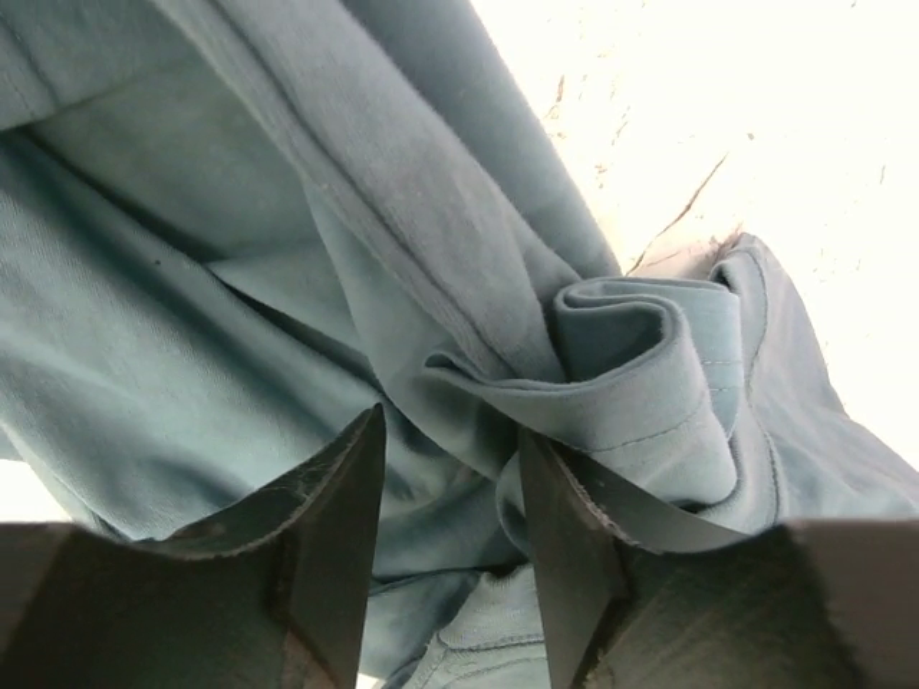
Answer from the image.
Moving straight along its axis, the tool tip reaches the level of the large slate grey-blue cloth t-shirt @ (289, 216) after 0.060 metres.
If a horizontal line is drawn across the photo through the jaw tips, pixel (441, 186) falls above it.
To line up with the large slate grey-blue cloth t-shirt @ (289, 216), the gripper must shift left.
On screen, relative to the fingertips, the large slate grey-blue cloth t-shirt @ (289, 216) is higher.
